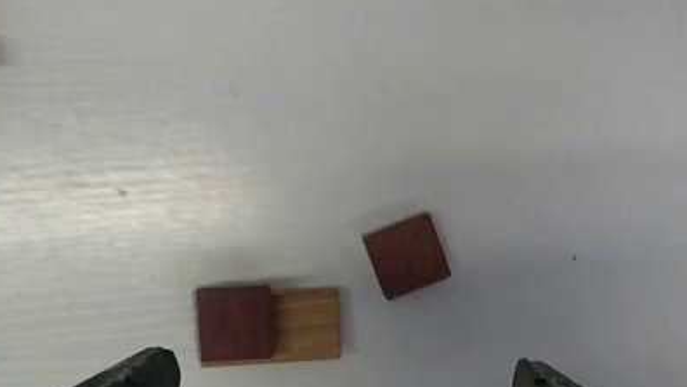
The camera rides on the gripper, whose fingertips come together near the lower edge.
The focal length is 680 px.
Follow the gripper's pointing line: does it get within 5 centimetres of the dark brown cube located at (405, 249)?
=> Nope
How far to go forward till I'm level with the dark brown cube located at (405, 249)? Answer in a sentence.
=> Along the tool axis, the dark brown cube located at (405, 249) sits beyond the tool tip by 118 millimetres.
